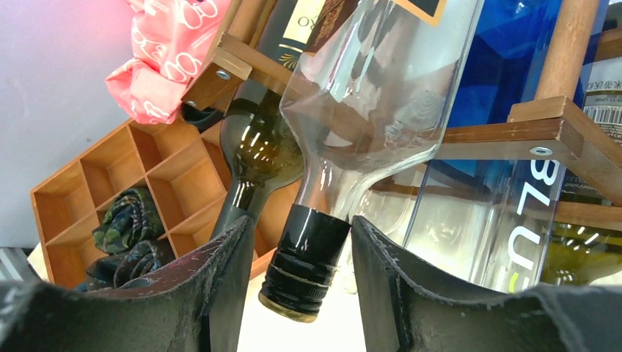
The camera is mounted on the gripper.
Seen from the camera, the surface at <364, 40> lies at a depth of 13.2 cm.
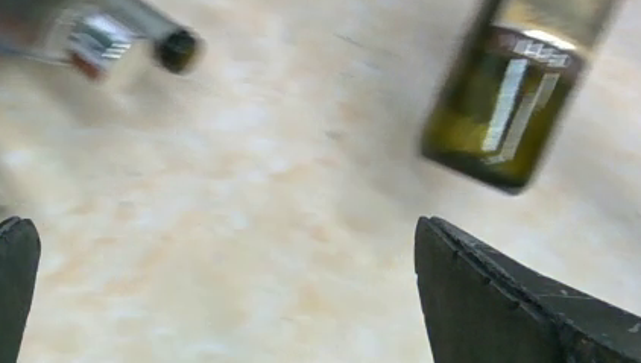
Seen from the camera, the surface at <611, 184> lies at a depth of 55.2 cm.
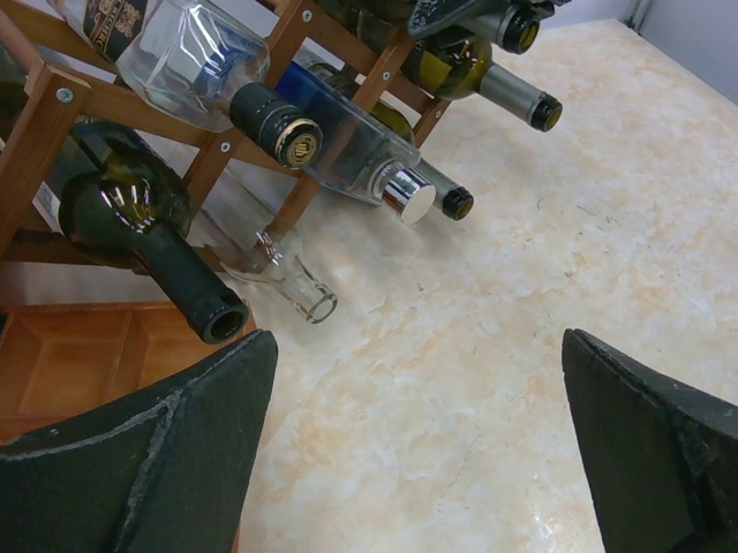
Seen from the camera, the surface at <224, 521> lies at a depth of 11.4 cm.
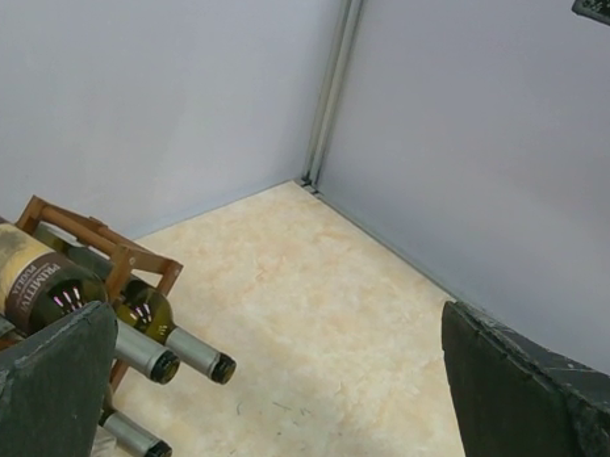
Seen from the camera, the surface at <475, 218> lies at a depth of 95.7 cm.
